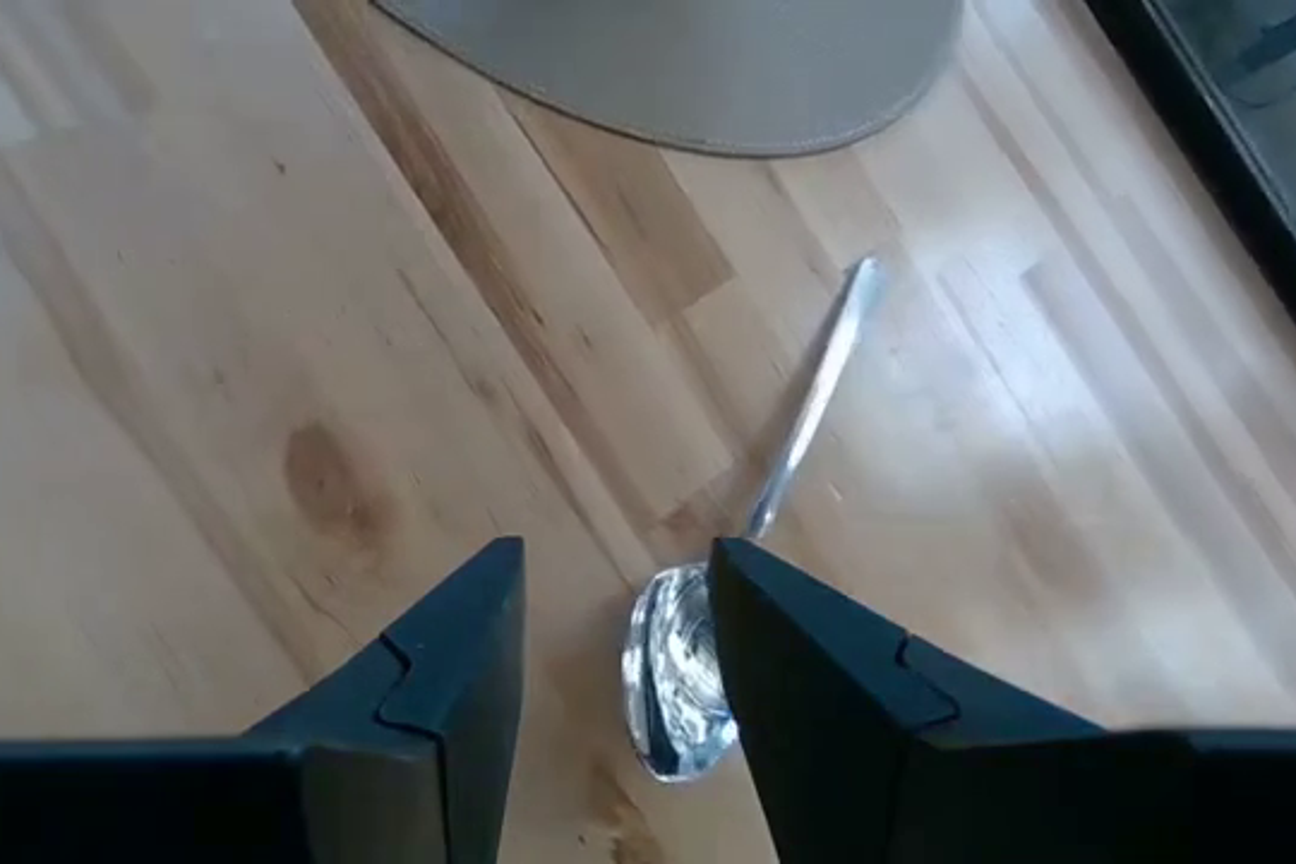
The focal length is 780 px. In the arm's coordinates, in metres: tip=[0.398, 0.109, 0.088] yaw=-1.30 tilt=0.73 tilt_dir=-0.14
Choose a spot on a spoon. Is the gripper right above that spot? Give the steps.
Spoon: at (680, 721)
Where the gripper would land: (461, 613)
Gap right in the picture ≈ 0.055 m
Gap up in the picture ≈ -0.027 m
Picture right, in the arm's axes = (cos(yaw), sin(yaw)) = (cos(-1.30), sin(-1.30)) = (0.267, -0.964)
Picture up, in the arm's axes = (-sin(yaw), cos(yaw)) = (0.964, 0.267)
Move = gap right × picture right + gap up × picture up = 0.055 × (0.267, -0.964) + (-0.027) × (0.964, 0.267) = (-0.011, -0.060) m
Goal = tip + move = (0.398, 0.109) + (-0.011, -0.060) = (0.387, 0.049) m
Length of the move = √((-0.011)² + (-0.060)²) = 0.061 m
Lined up (within 0.02 m)? 0.061 ≥ 0.02, so no
